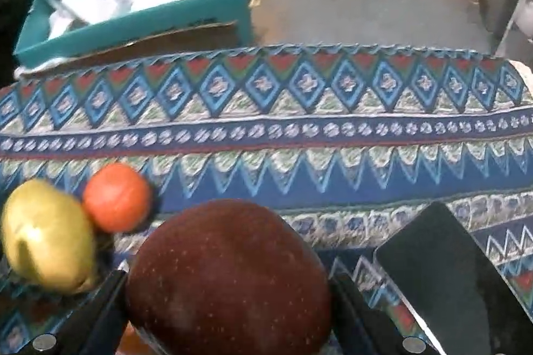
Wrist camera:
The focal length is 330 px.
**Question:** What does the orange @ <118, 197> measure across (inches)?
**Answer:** About 1.7 in across.

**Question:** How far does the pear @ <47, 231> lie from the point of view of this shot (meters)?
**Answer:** Its depth is about 0.169 m.

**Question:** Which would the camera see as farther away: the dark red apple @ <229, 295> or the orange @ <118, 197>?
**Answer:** Farther: the orange

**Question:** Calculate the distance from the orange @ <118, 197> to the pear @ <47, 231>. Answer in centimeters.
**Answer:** Straight line: 5.0 cm.

